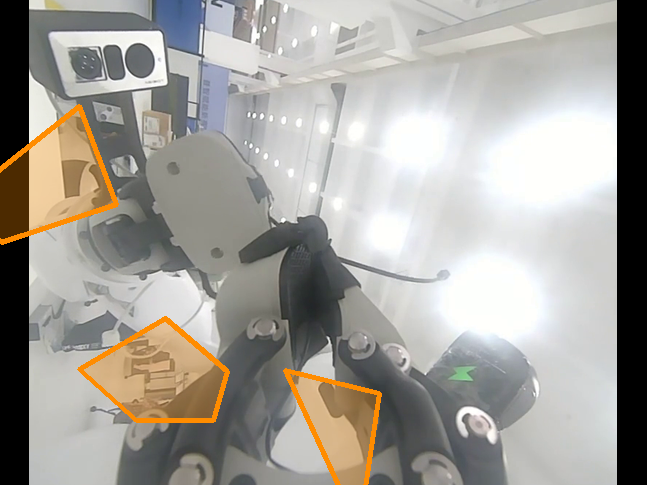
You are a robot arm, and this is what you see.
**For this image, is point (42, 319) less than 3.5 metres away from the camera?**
Yes

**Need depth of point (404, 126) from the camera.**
5.6 metres

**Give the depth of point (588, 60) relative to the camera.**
3.8 metres

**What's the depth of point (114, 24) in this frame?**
0.2 metres

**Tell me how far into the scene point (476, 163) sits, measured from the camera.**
4.7 metres

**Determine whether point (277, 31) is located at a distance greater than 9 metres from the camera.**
No

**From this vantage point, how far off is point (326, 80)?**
6.9 metres

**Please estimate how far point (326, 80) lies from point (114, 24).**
7.4 metres

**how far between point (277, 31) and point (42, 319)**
6.4 metres

